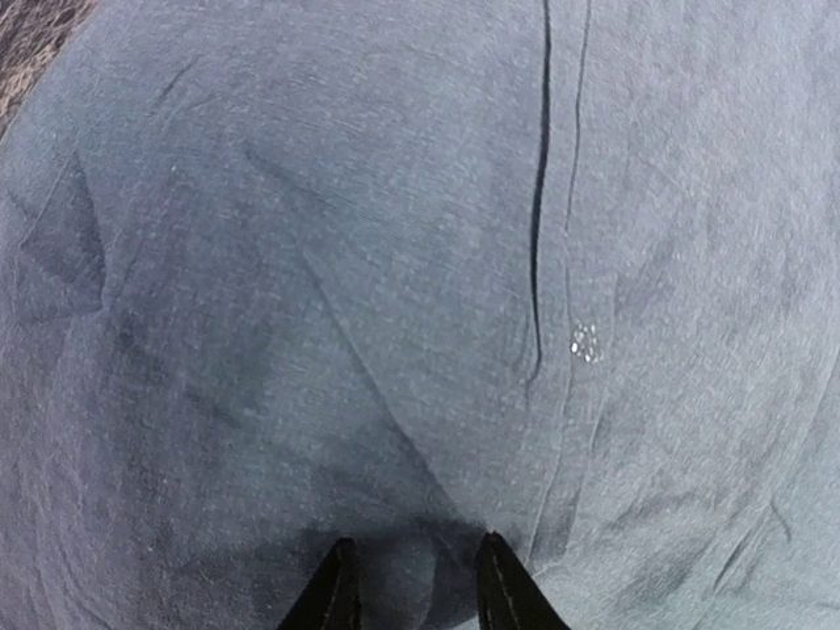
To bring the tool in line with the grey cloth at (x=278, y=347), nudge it left.
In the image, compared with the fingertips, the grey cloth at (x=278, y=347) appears higher.
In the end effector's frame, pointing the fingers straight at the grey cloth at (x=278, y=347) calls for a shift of 1.2 inches left and 1.6 inches up.
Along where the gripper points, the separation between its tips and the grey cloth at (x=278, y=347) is 0.9 inches.
